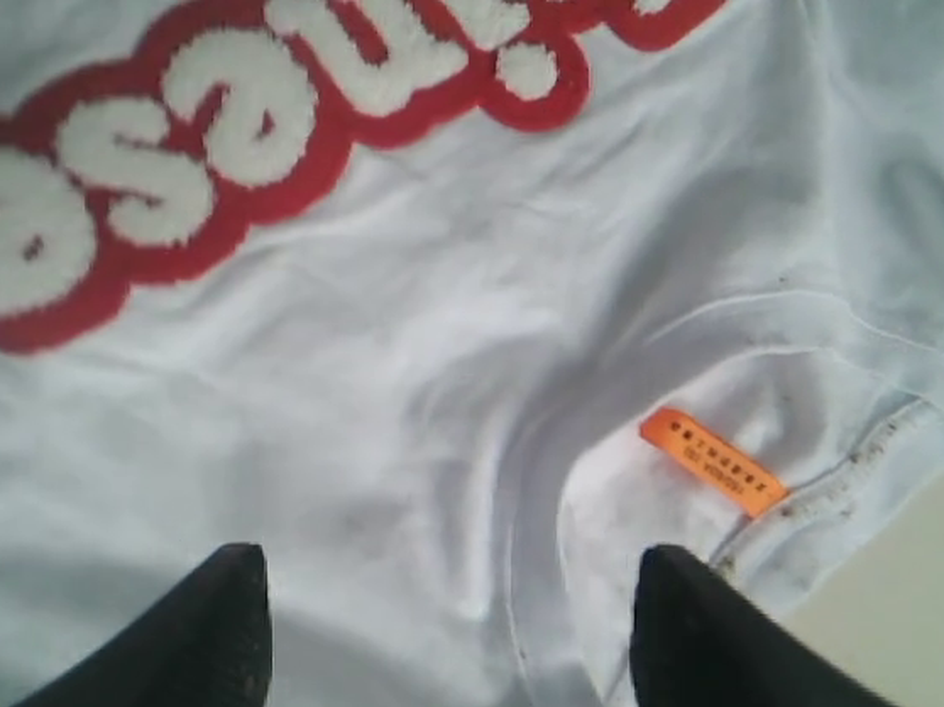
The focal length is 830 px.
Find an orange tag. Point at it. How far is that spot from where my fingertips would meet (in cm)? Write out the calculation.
Where the fingertips would meet: pixel (459, 605), depth ≈ 12.0 cm
Orange tag: pixel (706, 455), depth ≈ 24.5 cm
Ahead = object depth − fingertip depth = 24.5 − 12.0 = 12.5 cm
Right of the fingertips ≈ 7.4 cm
Down from the fingertips ≈ -0.9 cm
Distance = √(ahead² + right² + down²) = √(12.5² + 7.4² + (-0.9)²) = 14.6 cm
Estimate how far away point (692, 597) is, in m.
0.099
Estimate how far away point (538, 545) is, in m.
0.233
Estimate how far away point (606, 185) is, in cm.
26.0
